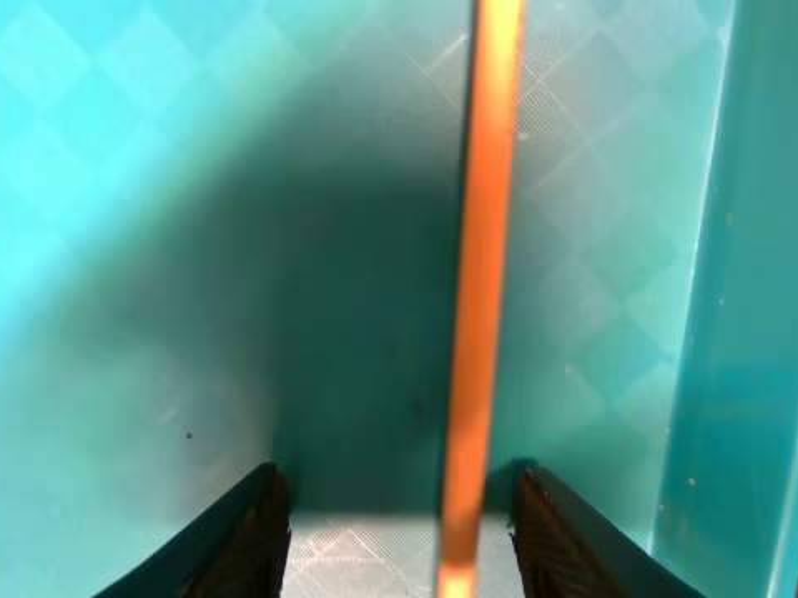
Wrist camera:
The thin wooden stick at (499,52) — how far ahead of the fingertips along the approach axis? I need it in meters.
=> Approx. 0.019 m.
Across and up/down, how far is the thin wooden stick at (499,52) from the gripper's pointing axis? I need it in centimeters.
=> 1.5 cm right / 7.1 cm up.
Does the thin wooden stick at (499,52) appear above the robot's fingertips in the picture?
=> Yes.
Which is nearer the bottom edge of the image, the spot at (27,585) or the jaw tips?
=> The spot at (27,585).
